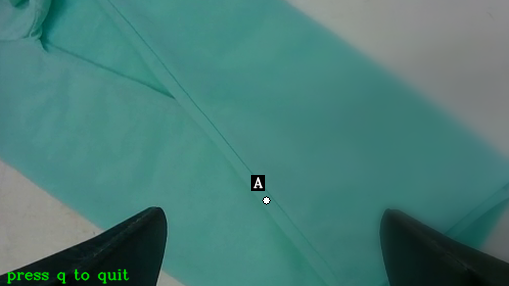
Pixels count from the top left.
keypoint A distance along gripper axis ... 0.080 m
